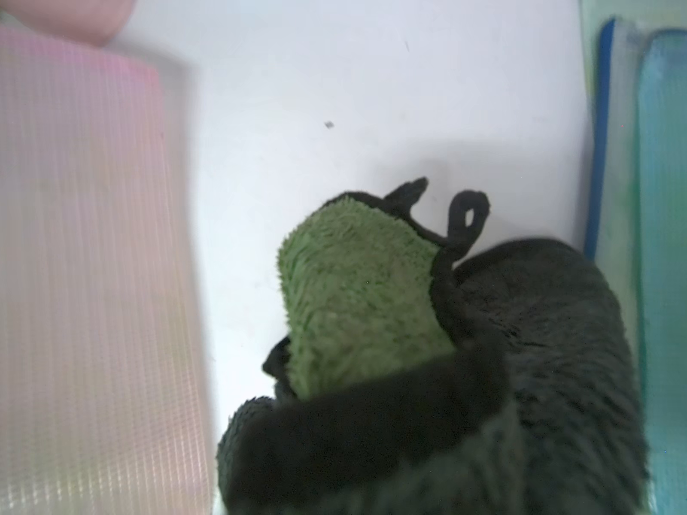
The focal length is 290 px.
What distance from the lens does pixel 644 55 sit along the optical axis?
166mm

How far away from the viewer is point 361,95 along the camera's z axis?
0.189m

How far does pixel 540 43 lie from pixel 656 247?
5.14 inches

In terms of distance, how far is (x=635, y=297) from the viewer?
154 millimetres

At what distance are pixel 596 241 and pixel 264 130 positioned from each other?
211 mm

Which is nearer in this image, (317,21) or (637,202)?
(637,202)

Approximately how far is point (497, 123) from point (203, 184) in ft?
0.632

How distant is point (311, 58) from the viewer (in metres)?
0.197

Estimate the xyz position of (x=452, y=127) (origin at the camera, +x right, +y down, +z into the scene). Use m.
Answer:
(0.068, -0.075, 0.178)

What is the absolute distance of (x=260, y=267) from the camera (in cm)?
18.4

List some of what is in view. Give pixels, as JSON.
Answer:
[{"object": "pink bag", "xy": [50, 268]}]

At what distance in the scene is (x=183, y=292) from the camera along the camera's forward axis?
18.9 centimetres

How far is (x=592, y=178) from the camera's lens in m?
0.163

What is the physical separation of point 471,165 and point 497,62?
65mm

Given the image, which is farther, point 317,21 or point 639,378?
point 317,21

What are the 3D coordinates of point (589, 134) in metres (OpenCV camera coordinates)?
(0.144, -0.067, 0.166)

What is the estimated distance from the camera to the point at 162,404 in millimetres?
177
